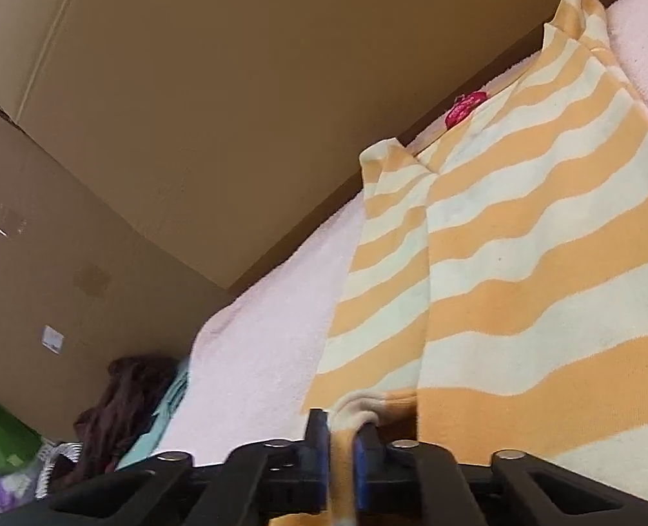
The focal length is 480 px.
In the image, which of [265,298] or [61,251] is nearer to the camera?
[265,298]

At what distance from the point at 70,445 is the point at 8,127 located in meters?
0.599

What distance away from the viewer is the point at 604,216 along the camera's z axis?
14.2cm

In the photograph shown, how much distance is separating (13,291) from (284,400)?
0.708 metres

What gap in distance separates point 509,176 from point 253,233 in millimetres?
373

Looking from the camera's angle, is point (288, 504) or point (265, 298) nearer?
point (288, 504)

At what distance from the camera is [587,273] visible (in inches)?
5.25

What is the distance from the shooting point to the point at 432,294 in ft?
0.625

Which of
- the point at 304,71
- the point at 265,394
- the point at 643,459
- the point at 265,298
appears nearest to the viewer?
the point at 643,459

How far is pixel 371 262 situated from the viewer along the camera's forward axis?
290mm

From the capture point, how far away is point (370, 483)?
0.092 meters

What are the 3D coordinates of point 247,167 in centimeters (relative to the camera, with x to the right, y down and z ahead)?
(-8.0, -10.0, 49.1)

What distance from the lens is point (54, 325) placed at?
777 mm

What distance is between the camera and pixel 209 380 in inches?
18.51

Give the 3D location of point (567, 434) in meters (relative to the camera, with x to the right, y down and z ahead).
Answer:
(0.060, 0.041, 0.102)

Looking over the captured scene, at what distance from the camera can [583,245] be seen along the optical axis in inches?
5.62

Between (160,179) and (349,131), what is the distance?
22.3 cm

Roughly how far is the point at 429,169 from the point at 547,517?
29.6cm

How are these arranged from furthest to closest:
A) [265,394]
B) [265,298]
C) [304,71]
1. [265,298]
2. [304,71]
3. [265,394]

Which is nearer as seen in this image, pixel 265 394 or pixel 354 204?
pixel 265 394

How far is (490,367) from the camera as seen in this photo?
0.142 meters

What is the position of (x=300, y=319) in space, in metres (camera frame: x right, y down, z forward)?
(-0.018, 0.043, 0.366)

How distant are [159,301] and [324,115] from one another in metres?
0.381
